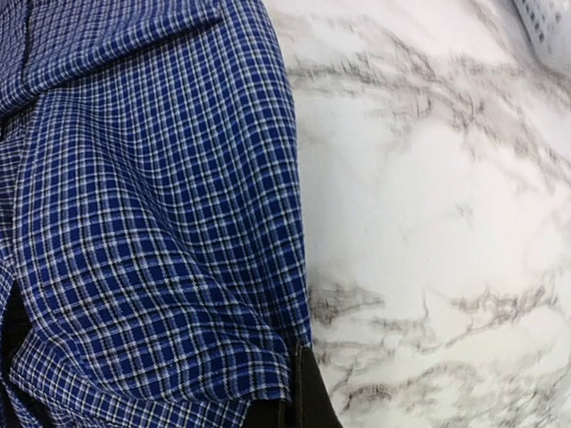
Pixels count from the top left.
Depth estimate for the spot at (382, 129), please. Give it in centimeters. 15.0 centimeters
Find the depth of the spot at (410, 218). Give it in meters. 0.144 meters
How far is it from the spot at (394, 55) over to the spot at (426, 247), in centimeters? 11.1 centimeters
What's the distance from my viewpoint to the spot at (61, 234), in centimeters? 10.0 centimeters
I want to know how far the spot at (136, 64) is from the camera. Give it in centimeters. 13.7 centimeters
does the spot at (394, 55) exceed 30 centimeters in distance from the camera no
